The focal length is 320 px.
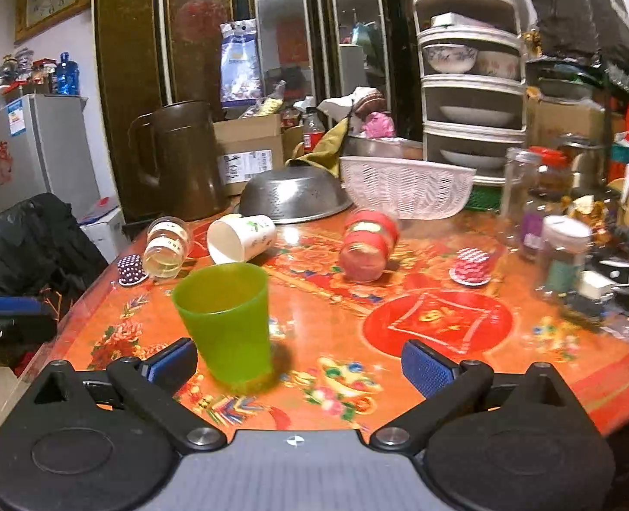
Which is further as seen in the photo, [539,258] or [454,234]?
[454,234]

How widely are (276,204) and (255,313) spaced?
1.313 ft

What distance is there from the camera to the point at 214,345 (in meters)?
0.22

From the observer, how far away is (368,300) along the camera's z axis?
34.5 centimetres

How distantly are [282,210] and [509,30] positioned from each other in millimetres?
585

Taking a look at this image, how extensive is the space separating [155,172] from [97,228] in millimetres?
717

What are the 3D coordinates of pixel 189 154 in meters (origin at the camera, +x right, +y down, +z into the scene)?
(-0.256, -0.210, 0.607)

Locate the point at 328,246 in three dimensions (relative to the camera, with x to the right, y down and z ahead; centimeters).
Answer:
(2.1, -1.4, 47.7)

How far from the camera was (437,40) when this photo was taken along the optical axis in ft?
1.57

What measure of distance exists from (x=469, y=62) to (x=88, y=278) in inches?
49.69

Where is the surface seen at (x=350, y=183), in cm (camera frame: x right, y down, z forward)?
(5.8, -11.6, 50.6)

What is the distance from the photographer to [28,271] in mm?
791

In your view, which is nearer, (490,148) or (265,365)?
(265,365)

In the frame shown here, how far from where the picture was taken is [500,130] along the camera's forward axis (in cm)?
50.1

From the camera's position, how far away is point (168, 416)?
5.9cm

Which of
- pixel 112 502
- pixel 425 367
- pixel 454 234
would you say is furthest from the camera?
pixel 454 234

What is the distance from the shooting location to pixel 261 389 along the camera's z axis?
0.24m

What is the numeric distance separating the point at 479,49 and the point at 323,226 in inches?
18.26

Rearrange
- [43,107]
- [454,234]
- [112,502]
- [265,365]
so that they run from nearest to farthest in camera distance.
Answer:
[112,502] < [265,365] < [454,234] < [43,107]

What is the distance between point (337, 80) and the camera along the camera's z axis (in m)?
1.14

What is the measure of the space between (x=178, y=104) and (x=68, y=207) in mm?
750

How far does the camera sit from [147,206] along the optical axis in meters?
1.24
